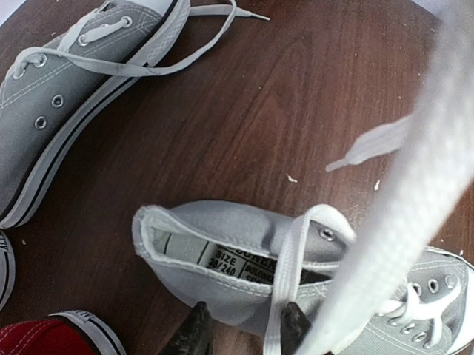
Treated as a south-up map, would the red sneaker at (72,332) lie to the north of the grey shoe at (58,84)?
yes
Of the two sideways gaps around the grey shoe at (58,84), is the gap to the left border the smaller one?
yes
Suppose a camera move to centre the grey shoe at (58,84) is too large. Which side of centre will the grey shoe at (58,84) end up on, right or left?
right
